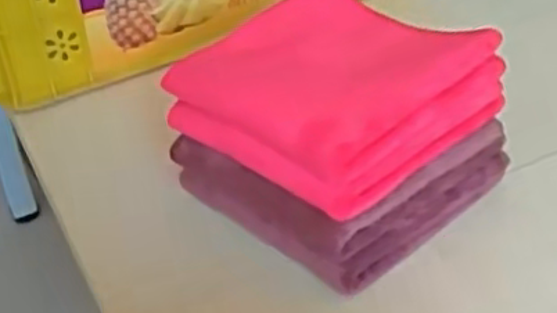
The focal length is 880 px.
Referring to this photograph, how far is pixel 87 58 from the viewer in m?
0.79

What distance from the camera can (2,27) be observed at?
2.460ft

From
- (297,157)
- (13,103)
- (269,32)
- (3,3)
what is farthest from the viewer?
(13,103)

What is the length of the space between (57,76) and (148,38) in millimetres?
92

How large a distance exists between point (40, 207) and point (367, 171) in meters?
1.51

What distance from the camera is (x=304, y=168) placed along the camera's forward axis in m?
0.53

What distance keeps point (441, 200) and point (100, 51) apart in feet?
1.16

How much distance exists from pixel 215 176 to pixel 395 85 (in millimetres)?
141

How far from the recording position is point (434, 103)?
54.9cm

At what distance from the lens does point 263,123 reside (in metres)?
0.55

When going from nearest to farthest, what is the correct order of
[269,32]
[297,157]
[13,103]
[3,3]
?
[297,157], [269,32], [3,3], [13,103]

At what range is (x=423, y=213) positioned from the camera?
586mm

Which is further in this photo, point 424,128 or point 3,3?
point 3,3

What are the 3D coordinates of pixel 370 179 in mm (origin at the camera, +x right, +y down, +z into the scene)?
(54, 13, 534)

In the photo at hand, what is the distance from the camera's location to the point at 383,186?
546 millimetres

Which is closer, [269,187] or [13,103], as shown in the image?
[269,187]

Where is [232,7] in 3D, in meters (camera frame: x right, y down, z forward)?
(-0.044, -0.141, 0.828)

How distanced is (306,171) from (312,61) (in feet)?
0.32

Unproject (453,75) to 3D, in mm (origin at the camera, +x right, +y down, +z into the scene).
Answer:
(107, -50, 555)

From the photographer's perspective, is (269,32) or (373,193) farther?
(269,32)

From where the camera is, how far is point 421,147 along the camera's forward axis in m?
0.56

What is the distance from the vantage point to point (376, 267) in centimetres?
56.7

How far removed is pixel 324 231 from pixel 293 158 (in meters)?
0.05
